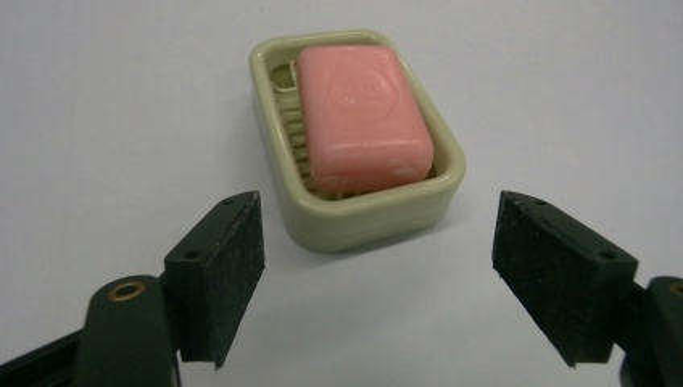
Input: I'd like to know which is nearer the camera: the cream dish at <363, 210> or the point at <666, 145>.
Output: the cream dish at <363, 210>
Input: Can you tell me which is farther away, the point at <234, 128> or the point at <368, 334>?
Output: the point at <234, 128>
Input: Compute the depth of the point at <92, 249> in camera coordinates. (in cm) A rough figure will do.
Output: 16 cm
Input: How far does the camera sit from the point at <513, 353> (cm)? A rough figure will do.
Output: 15 cm
